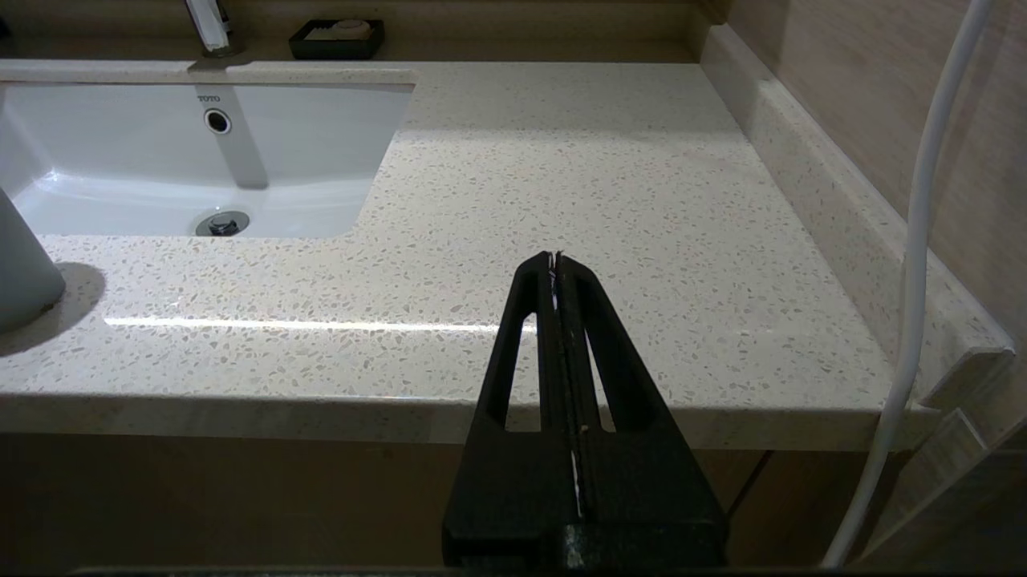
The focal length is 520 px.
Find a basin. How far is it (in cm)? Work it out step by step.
Pixel: (160, 136)
Edges: (205, 86), (205, 216)
Apparent size = 216 - 86 = 130 px
Physical size ≈ 13.5 cm
Depth = focal length · physical size / apparent size = 520 · 13.5 / 130 = 54.0 cm
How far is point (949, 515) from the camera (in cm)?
24.2
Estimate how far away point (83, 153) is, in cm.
55.1
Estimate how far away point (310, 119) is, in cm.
52.3
